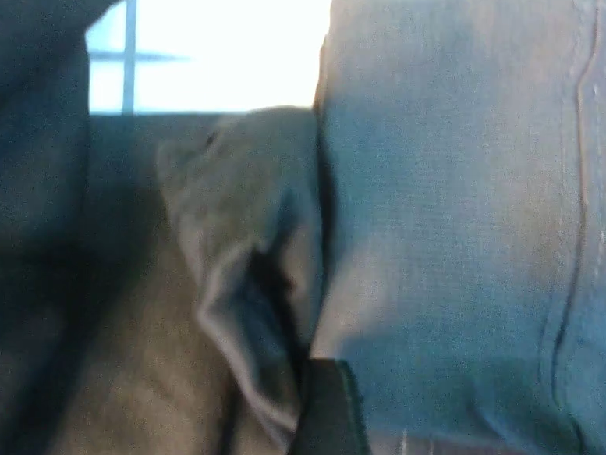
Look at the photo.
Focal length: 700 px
So is the stitched cuff at [469, 201] further from the camera than 22 cm, would you say?
[A] No
[B] Yes

A

Guess how far the spot at [29, 303] is from the lens.
[A] 12.2 cm
[B] 24.6 cm

A

the depth at the spot at [119, 349]?
[A] 6.2 cm
[B] 26.1 cm
[C] 12.8 cm

C

How far would I have to move to get from the stitched cuff at [469, 201] to the spot at [128, 54] in a straight line?
[A] 4.3 cm
[B] 7.2 cm

B

How far does the camera sit from the spot at [561, 311]?
[A] 6.2 cm
[B] 13.2 cm
[C] 27.9 cm
[D] 2.9 cm

B

